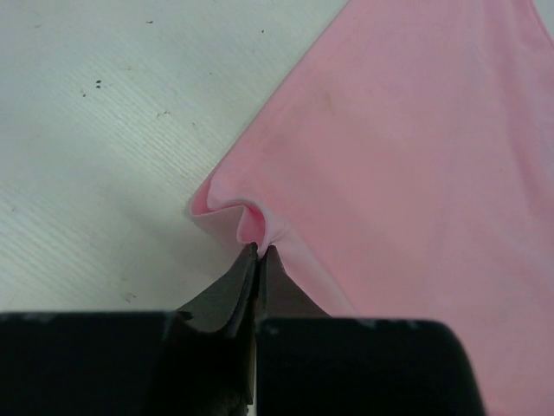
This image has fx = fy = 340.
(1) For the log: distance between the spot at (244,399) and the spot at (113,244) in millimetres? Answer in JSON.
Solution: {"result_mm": 176}
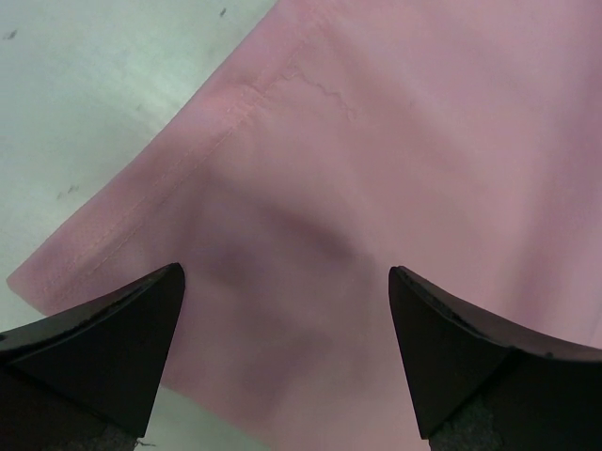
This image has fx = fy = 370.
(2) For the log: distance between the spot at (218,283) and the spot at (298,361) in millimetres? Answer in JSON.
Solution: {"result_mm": 52}
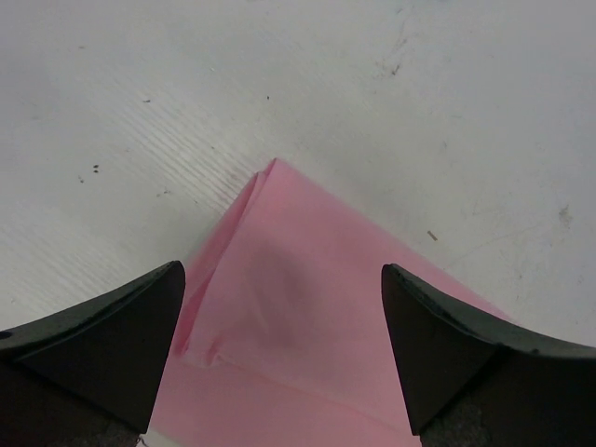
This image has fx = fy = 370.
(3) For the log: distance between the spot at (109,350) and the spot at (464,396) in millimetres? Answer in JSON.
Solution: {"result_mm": 83}
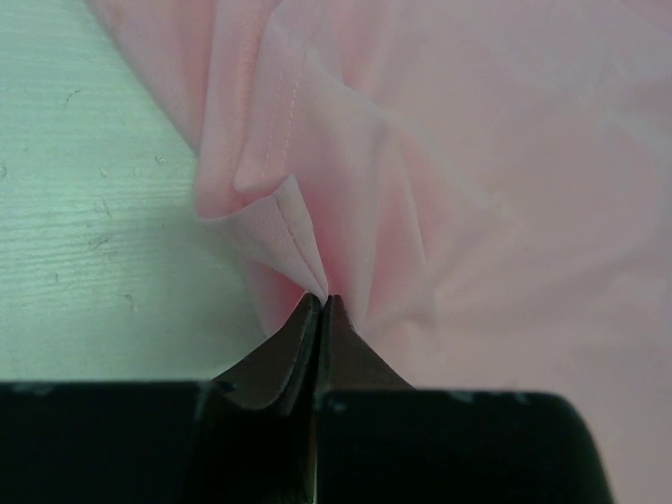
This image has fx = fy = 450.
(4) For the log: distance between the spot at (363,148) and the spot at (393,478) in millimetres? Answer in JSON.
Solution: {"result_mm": 177}
